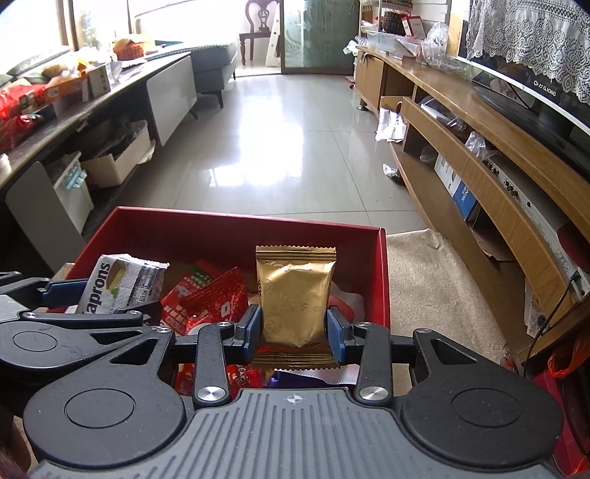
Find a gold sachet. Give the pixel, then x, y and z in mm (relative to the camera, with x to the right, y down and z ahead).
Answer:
[295, 294], at (0, 23, 140)

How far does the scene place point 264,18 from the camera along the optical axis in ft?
7.77

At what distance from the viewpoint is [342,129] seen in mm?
1172

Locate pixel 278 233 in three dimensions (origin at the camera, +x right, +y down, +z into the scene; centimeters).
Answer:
(-1.4, -1.3, 23.8)

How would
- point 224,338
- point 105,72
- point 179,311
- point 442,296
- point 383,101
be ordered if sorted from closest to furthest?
point 224,338 < point 179,311 < point 442,296 < point 105,72 < point 383,101

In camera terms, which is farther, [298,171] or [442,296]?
[298,171]

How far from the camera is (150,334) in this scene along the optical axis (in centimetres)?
8.3

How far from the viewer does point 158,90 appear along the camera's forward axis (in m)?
0.78

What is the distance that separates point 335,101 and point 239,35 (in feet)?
6.43

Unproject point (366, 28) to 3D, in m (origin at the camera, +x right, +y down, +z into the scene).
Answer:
(0.455, -1.403, 1.284)

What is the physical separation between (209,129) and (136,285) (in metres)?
1.23

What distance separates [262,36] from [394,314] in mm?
3256

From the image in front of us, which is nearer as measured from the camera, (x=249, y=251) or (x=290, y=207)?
(x=249, y=251)

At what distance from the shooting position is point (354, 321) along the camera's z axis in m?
0.21

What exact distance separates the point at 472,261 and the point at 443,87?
408 millimetres

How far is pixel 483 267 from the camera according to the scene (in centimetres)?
46.5

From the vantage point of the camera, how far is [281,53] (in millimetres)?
1949

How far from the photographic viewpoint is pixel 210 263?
26.1 cm
